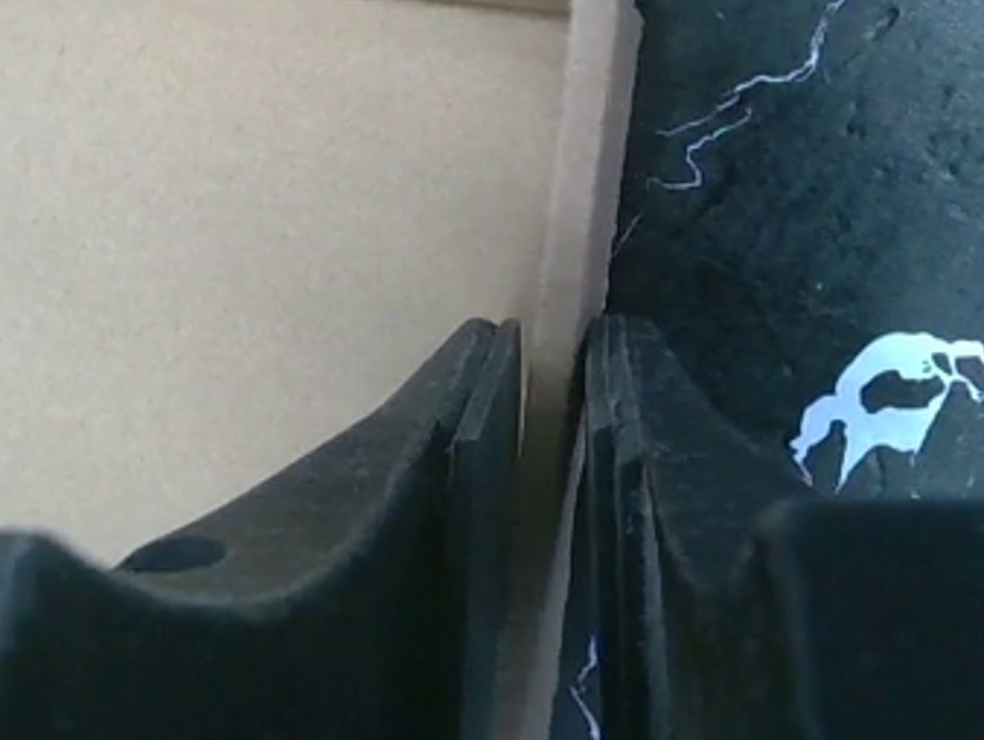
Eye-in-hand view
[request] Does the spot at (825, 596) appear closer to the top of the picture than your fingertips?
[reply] No.
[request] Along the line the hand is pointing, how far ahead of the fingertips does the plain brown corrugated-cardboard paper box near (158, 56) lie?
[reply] About 1.5 inches, forward only.
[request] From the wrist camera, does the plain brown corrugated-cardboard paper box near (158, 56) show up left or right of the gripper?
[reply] For the plain brown corrugated-cardboard paper box near (158, 56), it's left.
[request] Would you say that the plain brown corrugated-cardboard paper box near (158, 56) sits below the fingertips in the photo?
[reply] No.
